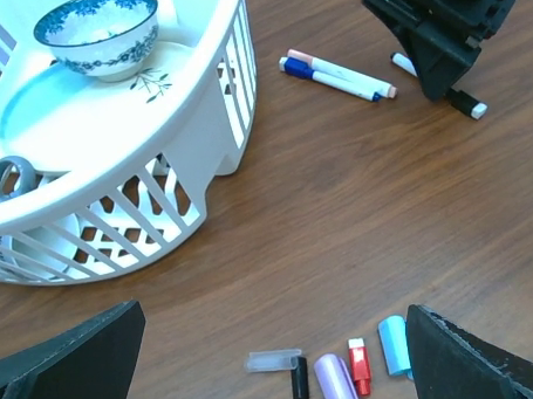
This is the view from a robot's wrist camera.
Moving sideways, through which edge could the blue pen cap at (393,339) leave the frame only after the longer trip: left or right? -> Left
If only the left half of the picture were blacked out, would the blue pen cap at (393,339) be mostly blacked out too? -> No
